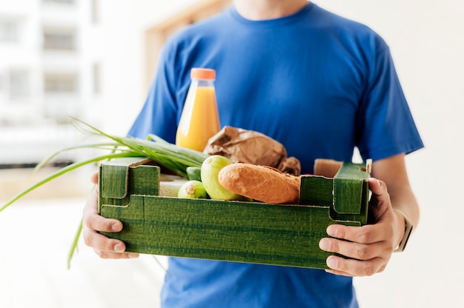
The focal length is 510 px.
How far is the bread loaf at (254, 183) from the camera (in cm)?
67.6
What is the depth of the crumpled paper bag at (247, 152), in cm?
86.1
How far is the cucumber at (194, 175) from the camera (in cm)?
78.9
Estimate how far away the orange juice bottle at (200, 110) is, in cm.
95.1
